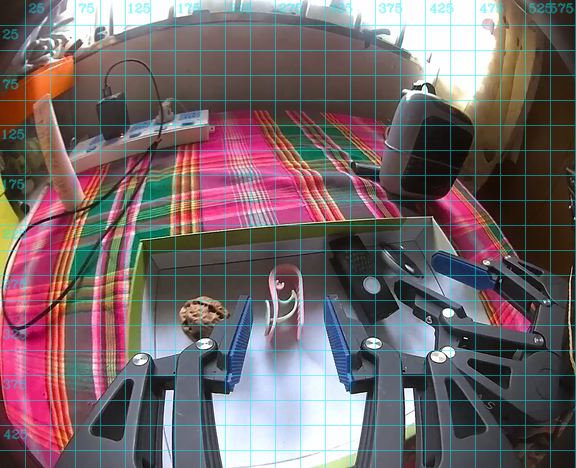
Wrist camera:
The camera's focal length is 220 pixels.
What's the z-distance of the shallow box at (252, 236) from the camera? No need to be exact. 14 centimeters
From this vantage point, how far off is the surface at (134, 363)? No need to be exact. 6 centimeters
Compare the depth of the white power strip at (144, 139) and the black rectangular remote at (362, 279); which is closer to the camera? the black rectangular remote
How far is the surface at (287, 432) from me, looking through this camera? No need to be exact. 9 centimeters
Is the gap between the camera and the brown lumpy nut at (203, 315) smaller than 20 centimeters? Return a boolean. true
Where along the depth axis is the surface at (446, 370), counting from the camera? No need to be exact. 5 centimeters
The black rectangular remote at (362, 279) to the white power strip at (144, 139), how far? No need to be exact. 31 centimeters
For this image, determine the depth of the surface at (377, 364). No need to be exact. 7 centimeters
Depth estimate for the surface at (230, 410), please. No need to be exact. 10 centimeters
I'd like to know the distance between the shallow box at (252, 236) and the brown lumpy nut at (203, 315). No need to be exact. 6 centimeters
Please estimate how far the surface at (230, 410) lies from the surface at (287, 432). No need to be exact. 4 centimeters
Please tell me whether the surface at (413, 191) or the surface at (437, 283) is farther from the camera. the surface at (413, 191)
